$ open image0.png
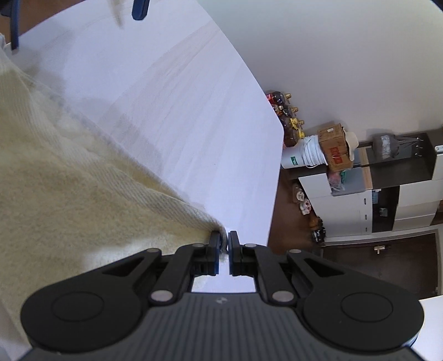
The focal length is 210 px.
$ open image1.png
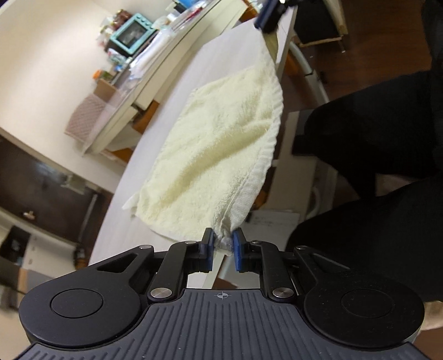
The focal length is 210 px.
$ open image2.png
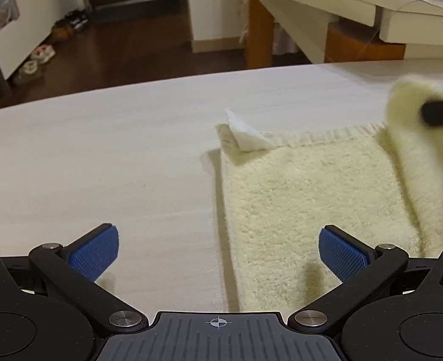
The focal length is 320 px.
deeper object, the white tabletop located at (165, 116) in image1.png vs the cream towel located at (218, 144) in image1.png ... The white tabletop
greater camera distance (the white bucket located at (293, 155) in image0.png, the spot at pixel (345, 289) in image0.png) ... The white bucket located at (293, 155) in image0.png
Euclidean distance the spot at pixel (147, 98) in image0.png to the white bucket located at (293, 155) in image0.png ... 184cm
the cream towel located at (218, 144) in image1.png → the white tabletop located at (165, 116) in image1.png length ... 26cm
